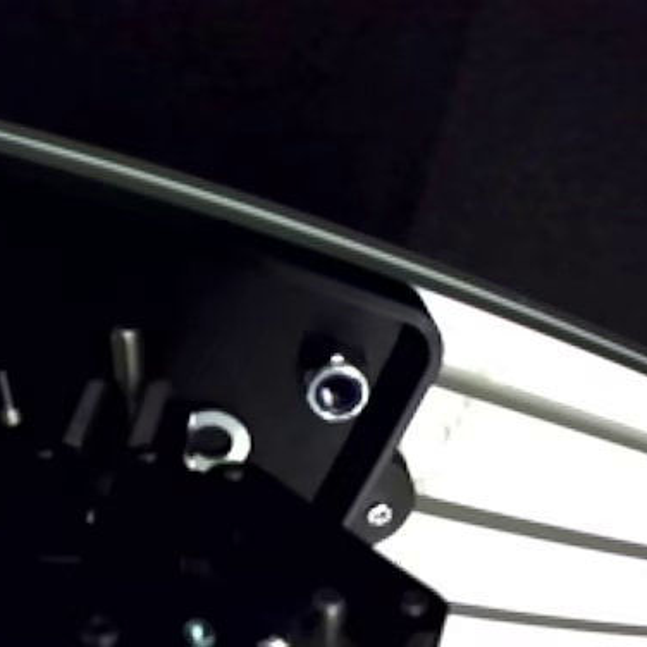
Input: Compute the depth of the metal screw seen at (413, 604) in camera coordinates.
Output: Its depth is about 9.2 centimeters.
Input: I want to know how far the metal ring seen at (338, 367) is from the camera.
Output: Its depth is about 18.1 centimeters.
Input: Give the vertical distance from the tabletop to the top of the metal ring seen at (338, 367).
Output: Its top is 1.5 centimeters up.
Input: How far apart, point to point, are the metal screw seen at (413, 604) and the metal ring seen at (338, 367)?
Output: They're about 9.5 centimeters apart.
